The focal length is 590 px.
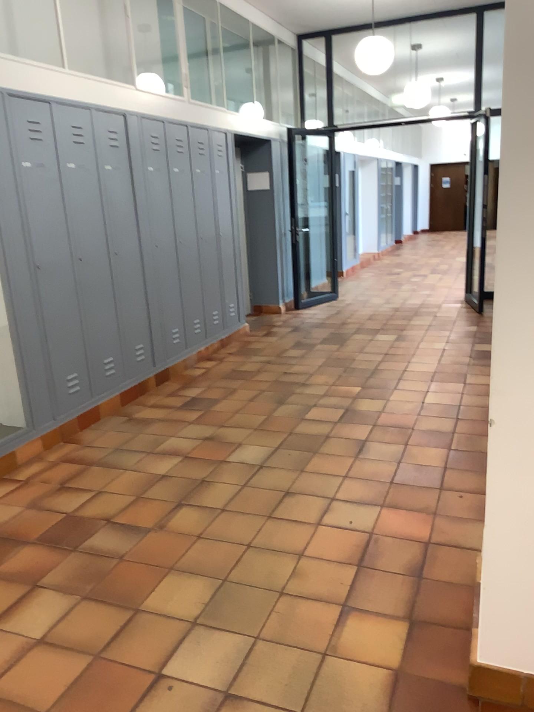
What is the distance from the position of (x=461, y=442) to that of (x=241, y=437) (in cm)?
135

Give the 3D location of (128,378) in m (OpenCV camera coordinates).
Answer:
(-1.10, 0.24, 4.71)

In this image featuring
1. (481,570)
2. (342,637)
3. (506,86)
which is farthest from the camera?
(342,637)

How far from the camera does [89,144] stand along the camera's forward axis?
4.12 metres

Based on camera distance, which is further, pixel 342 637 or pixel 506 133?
pixel 342 637

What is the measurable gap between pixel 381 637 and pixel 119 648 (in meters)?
0.91

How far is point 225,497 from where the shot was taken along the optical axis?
3.05 m

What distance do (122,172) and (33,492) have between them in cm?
247

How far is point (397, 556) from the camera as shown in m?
2.48

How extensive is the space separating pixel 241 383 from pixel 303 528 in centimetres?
222

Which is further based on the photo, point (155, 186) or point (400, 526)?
point (155, 186)

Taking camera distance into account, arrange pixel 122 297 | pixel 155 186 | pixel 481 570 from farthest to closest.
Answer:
1. pixel 155 186
2. pixel 122 297
3. pixel 481 570

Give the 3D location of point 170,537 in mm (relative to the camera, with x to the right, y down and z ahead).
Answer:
(-442, 867, 2717)

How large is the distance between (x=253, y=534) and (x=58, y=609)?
868mm

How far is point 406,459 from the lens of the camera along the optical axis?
11.1ft

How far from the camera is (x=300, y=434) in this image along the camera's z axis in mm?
3805

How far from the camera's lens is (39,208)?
369 cm

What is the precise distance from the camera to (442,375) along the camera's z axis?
185 inches

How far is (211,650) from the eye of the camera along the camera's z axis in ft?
6.63

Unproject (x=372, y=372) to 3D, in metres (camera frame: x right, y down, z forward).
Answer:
(0.88, 0.20, 4.89)

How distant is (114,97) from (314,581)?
366 cm

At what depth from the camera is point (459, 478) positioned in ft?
10.2

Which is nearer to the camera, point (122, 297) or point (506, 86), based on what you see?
point (506, 86)
